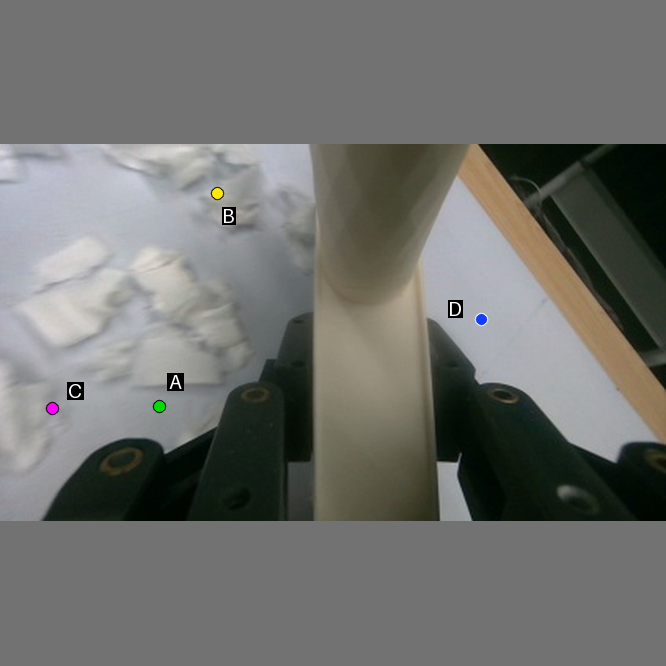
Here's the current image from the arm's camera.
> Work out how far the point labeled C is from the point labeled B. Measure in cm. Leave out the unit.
10.5
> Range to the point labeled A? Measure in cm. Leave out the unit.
11.4
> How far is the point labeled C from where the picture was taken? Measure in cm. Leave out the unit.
10.2
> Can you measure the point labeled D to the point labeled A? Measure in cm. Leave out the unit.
17.3
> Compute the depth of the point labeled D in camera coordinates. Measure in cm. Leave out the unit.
20.0
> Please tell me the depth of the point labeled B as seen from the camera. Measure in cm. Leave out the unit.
15.4
